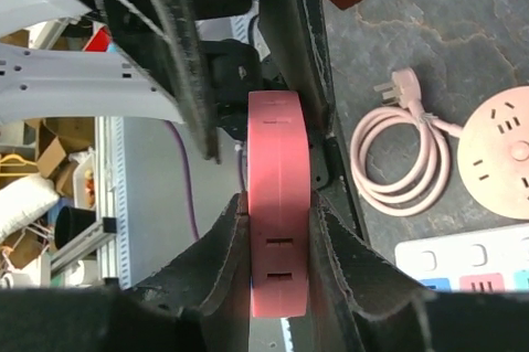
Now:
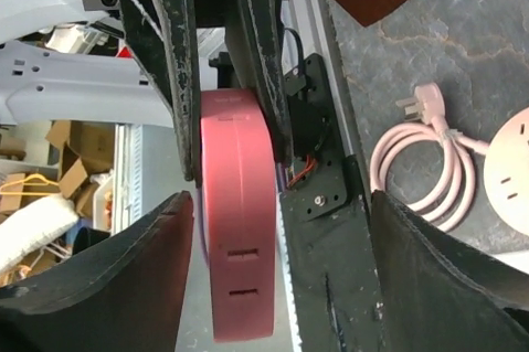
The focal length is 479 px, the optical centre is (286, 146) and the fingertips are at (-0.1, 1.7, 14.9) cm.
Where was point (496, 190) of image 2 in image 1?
[469, 171]
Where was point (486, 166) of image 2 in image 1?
[460, 148]
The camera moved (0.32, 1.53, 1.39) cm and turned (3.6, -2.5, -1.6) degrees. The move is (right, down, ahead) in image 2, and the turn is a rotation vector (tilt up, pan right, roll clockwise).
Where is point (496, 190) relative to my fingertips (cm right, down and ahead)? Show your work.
Same point in image 1: (469, 171)
Lens distortion: small
Corrected for the turn = (469, 171) rotated by (-3.6, 2.5, 1.6) degrees = (493, 208)
Shift in y = 208 - 190 = 18 px
Pixels from centre = 208 - 146 = 62 px
Depth = (focal length · move down - pixels from centre · move ahead) / shift = (479 · 1.53 - 62 · 1.39) / 18 = (732.87 - 86.18) / 18 = 646.69 / 18 = 35.9 cm
Right of the camera ≈ 15.9 cm
Down from the camera ≈ 3.3 cm
Offset = (right, down, depth) - fingertips = (15.9, 3.3, 35.9) - (-0.1, 1.7, 14.9) = (16.0, 1.6, 21.0) cm
Would the fingertips close on that exact spot? no
